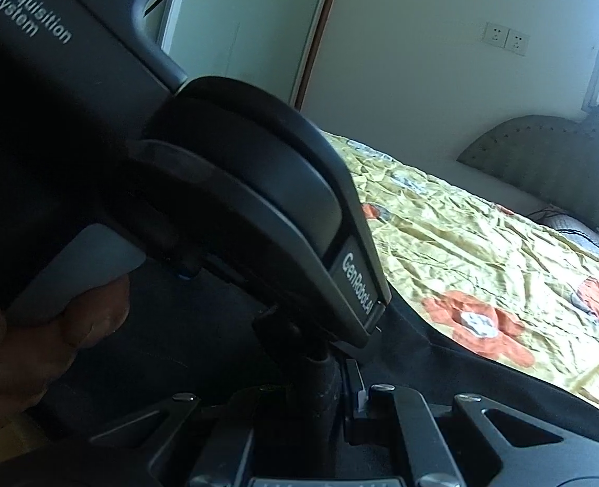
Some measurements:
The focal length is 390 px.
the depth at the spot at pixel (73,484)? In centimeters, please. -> It's 5 cm away.
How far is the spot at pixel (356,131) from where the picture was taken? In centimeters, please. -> It's about 164 cm away.
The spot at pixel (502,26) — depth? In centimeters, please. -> I'd say 120 cm.
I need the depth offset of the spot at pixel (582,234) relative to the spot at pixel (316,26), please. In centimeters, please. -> Roughly -61 cm.
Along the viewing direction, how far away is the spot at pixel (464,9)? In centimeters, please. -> That's 126 cm.
